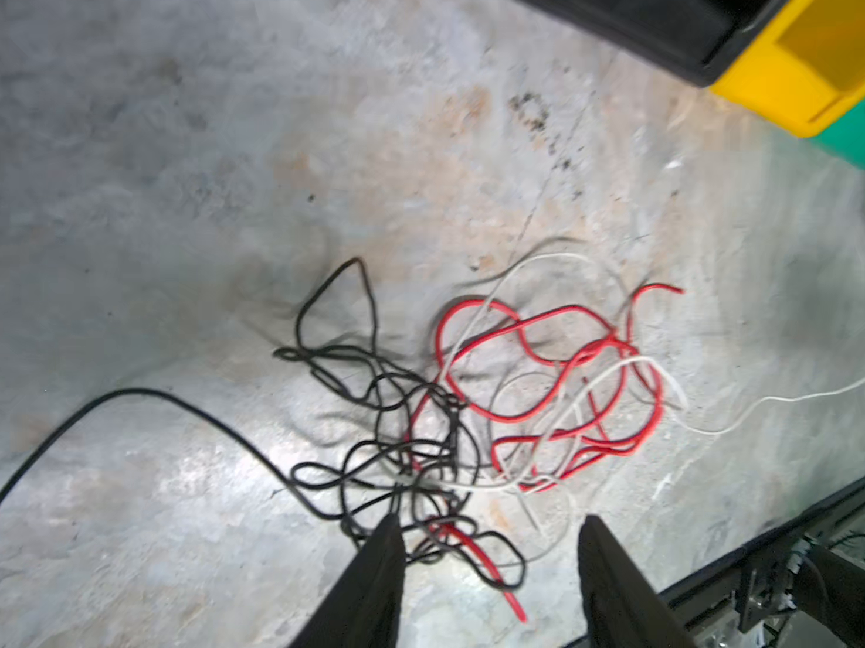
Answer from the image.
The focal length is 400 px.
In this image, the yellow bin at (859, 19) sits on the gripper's right.
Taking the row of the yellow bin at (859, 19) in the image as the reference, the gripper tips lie below it.
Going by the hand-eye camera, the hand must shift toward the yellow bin up.
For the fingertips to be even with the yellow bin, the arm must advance 22 cm.
